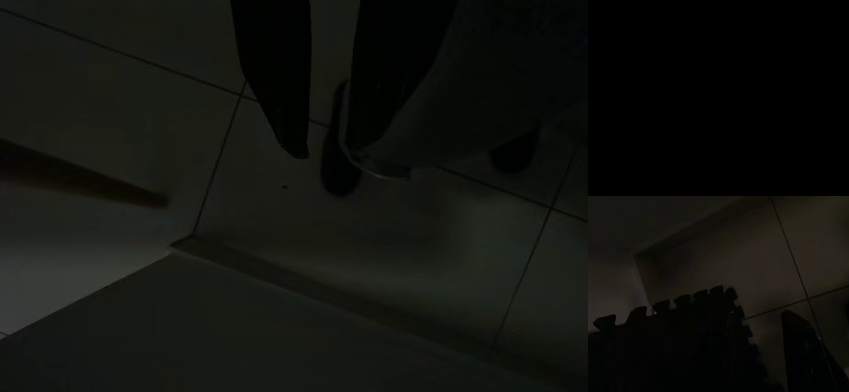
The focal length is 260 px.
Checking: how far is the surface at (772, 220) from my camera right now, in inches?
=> 26.2
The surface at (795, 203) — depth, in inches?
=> 24.9
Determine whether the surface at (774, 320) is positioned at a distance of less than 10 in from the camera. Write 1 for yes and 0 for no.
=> 0
